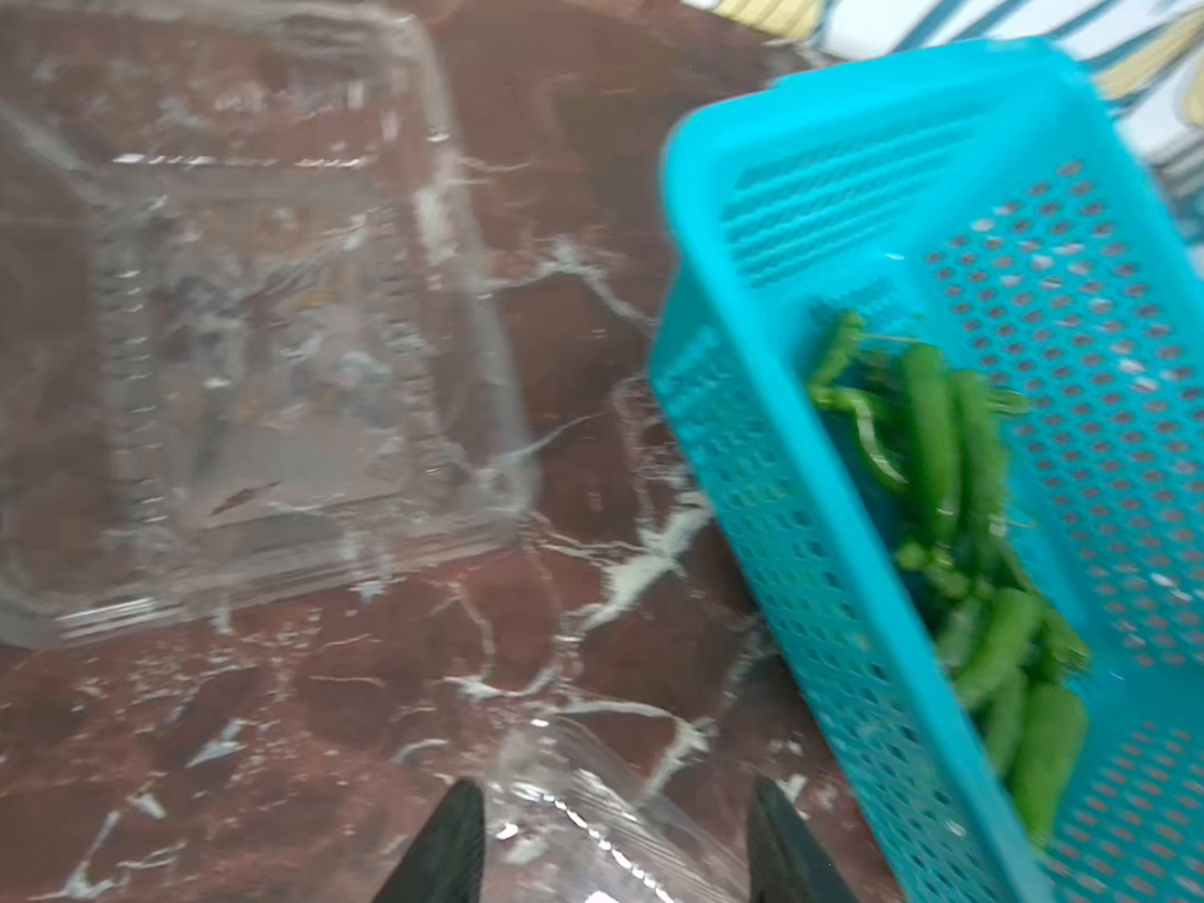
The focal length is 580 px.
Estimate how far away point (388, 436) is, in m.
0.222
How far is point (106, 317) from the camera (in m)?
0.197
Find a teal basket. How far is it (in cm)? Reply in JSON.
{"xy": [927, 190], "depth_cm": 31.4}
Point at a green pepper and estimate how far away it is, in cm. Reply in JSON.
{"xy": [921, 360], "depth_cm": 27.8}
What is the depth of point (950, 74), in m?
0.230
